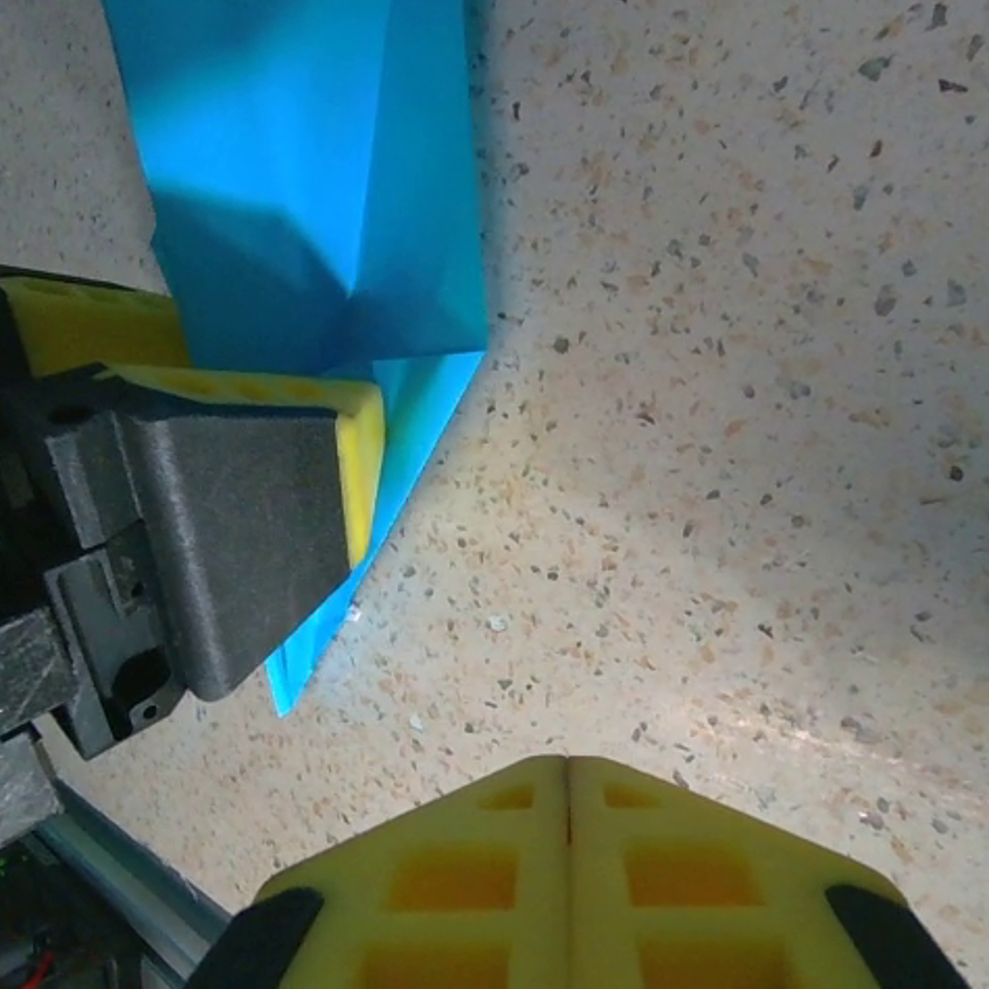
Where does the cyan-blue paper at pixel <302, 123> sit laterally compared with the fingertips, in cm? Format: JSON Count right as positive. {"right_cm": -5.9}
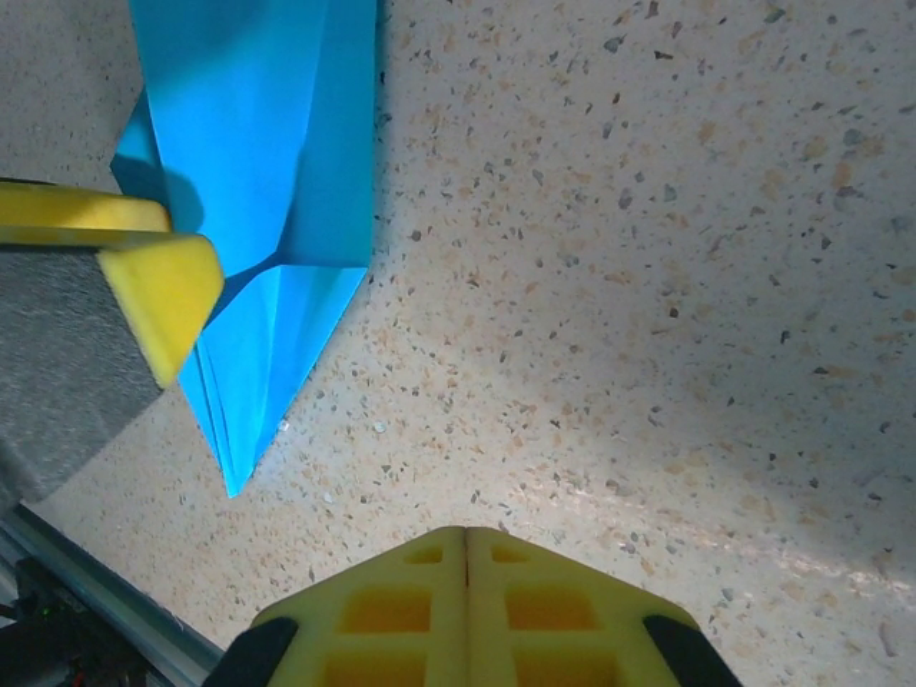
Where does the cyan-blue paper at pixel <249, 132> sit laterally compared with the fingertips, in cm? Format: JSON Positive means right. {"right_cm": -6.8}
